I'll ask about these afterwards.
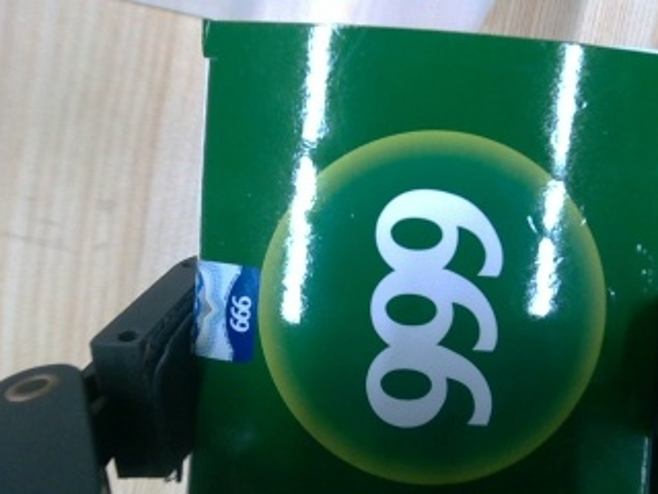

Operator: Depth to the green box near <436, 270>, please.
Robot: About 7.0 centimetres
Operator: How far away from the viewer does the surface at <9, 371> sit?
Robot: About 19.1 centimetres
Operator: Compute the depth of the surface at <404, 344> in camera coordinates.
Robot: About 7.1 centimetres
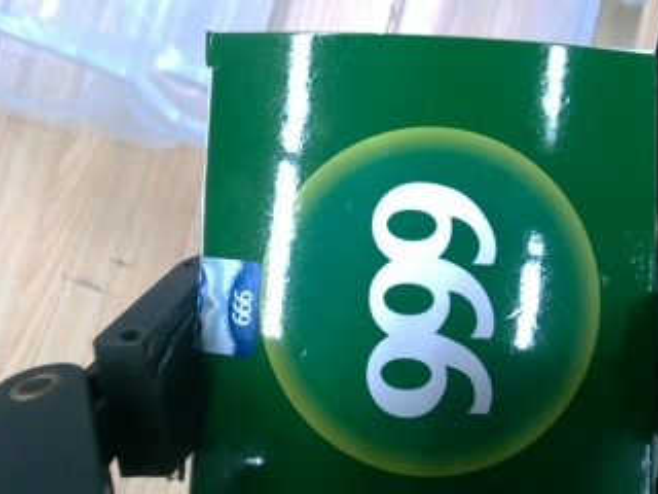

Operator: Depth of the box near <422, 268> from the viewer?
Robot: About 7.2 centimetres
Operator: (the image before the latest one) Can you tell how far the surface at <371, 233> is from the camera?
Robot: About 7.1 centimetres
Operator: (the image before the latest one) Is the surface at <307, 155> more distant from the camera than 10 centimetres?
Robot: No
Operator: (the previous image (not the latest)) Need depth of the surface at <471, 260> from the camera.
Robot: About 7.0 centimetres
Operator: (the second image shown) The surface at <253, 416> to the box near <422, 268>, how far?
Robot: About 3.8 centimetres
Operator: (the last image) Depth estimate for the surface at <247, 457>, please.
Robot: About 7.6 centimetres
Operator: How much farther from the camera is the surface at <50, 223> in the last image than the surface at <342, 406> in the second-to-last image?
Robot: 24.7 centimetres
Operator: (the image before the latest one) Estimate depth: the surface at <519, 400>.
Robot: About 7.0 centimetres
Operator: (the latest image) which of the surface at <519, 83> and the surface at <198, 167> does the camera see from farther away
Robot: The surface at <198, 167>
